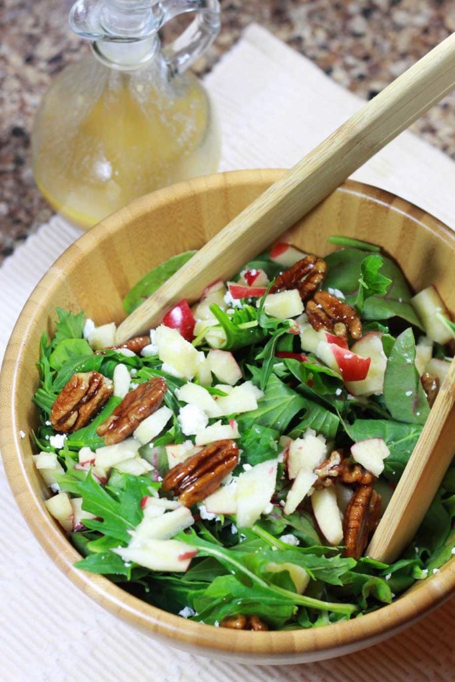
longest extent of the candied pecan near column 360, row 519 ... 3.3 centimeters
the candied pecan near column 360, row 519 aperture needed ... 1.5 centimeters
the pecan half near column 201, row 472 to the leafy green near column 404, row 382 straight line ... 10.8 centimeters
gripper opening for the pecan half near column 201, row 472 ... 1.8 centimeters
